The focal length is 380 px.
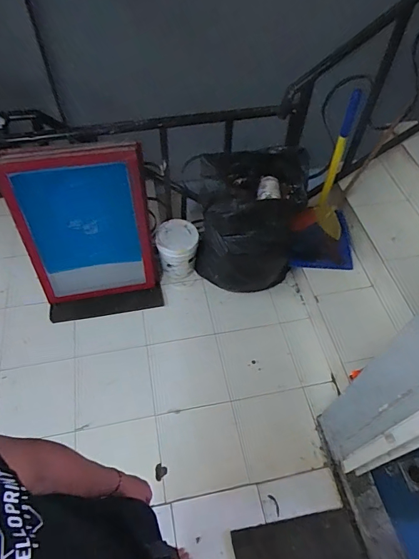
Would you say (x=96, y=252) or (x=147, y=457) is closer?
(x=147, y=457)

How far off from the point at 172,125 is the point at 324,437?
1400 mm

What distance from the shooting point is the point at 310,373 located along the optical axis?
1717mm

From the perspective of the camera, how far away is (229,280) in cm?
188.6

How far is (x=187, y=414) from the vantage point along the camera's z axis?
1.626 metres

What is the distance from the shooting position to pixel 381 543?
1.332 m

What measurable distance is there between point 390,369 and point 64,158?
4.310 feet

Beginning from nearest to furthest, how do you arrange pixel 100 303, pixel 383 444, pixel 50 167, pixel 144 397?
pixel 383 444 → pixel 50 167 → pixel 144 397 → pixel 100 303

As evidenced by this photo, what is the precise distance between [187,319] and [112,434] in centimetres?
60.9

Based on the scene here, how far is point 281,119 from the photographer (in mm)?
1548

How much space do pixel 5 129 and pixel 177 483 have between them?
5.115 feet

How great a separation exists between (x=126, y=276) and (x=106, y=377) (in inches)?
19.00

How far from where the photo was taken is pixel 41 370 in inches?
69.18

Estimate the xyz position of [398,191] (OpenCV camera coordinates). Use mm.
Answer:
(854, -398, 1742)

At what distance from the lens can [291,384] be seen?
1.695 m

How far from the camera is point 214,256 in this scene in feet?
5.756

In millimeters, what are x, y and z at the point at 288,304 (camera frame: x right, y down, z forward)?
(394, 123, 1913)

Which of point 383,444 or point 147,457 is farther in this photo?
point 147,457

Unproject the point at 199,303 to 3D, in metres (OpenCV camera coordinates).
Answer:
(-0.052, 0.121, 1.928)

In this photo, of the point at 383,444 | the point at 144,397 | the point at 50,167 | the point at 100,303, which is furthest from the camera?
the point at 100,303

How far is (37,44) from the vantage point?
5.083 feet

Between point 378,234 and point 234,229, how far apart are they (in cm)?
69.8

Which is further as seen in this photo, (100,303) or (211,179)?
(100,303)
